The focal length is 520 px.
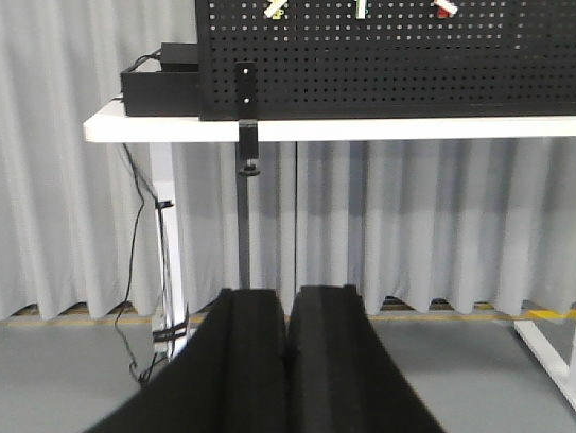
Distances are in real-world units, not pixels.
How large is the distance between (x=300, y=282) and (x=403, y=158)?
1.671 feet

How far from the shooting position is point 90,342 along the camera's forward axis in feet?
5.477

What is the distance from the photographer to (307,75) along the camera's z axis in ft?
2.669

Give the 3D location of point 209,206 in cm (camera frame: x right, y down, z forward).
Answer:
(-24.8, -3.2, 165.6)

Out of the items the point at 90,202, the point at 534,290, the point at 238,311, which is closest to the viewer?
the point at 238,311

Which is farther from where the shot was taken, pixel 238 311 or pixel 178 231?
pixel 178 231

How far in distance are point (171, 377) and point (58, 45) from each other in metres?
1.555

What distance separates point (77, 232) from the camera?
1.649 m

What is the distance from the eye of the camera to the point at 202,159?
1589 mm

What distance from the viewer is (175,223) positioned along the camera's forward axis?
114.9cm

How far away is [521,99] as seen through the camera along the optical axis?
2.772ft

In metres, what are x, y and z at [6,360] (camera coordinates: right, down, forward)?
(-0.838, 0.427, 1.594)

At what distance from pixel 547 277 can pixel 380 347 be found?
192.7cm

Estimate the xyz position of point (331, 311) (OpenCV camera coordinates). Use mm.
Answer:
(9, 19, 107)

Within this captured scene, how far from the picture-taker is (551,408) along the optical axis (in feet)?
4.711

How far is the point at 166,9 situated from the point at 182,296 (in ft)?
2.533

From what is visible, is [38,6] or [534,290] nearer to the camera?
[38,6]

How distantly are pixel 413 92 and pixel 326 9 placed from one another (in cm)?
19.1

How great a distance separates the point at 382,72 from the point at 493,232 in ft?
3.534

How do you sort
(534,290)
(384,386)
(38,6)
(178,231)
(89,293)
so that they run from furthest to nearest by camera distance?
1. (534,290)
2. (89,293)
3. (38,6)
4. (178,231)
5. (384,386)

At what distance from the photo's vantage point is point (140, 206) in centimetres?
164.4

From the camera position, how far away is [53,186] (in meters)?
1.632

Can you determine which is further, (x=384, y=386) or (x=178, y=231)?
(x=178, y=231)
